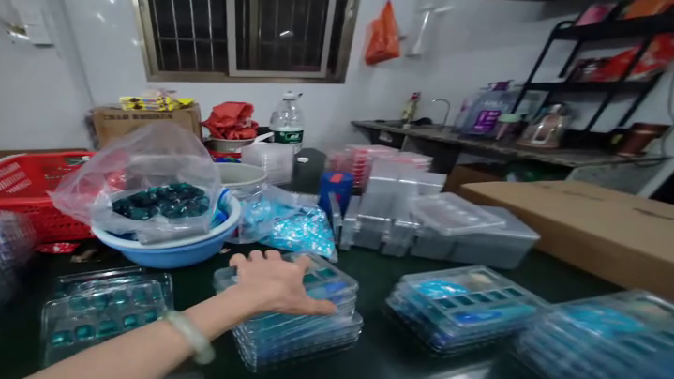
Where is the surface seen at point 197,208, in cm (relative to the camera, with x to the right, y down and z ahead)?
(-25.1, 4.4, 49.2)

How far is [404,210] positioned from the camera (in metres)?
0.622

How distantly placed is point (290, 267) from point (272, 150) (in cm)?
74.2

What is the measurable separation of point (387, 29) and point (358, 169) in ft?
6.096

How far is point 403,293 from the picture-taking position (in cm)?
45.0

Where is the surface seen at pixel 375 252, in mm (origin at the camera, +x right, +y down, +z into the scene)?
(75, 184, 678)

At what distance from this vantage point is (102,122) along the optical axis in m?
1.006

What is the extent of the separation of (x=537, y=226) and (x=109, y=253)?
2.966 ft

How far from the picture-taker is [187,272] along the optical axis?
1.836 feet

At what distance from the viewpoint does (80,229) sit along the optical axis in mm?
533

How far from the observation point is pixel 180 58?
1.947 meters

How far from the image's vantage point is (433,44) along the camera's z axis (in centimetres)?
226.2

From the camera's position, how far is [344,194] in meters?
0.748

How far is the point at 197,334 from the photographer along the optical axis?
0.652ft

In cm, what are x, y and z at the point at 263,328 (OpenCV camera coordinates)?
(-7.7, 20.0, 29.4)
